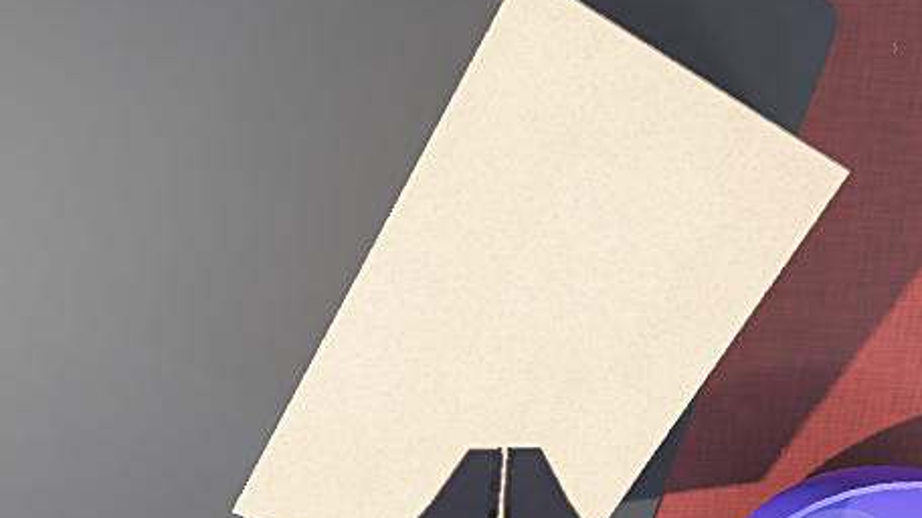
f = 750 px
Query: In tool terms, how much left/right and up/down until the tool tip points at the box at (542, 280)? Roughly is fine.
Result: 1 centimetre right and 2 centimetres up, then it's aligned.
Query: How much does the wrist need to advance for the fingertips to be even with the box? Roughly is fine.
Result: That'd be 8 centimetres.
Query: Which way should I jog the tool to line it up with point (152, 375), left or right?
Result: left
